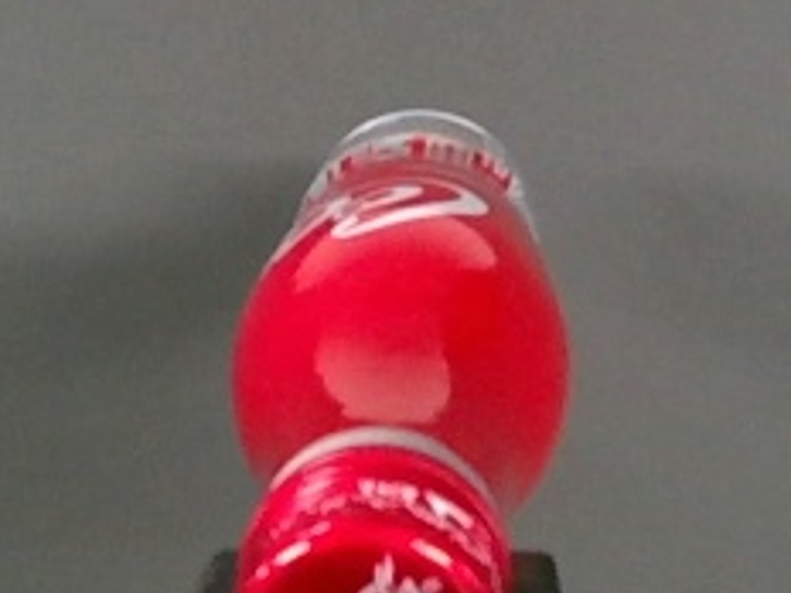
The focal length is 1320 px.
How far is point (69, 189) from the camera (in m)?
0.431
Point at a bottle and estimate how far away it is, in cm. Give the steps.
Pixel: (400, 342)
Edges: (240, 434), (557, 434)
Apparent span = 557 - 240 = 317 px
Physical span ≈ 4.3 cm
Depth = focal length * physical span / apparent span = 1320 * 4.3 / 317 = 17.9 cm
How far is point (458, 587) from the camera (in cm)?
12.3
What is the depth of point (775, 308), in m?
0.449
